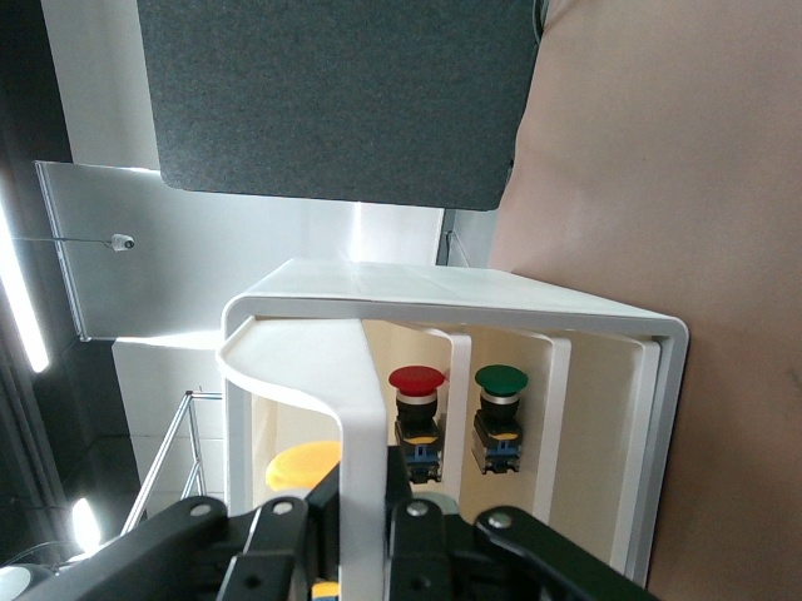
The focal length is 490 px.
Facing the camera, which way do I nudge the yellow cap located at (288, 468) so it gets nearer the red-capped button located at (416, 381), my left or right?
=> left
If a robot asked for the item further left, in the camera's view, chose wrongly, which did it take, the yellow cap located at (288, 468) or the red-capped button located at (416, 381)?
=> the red-capped button
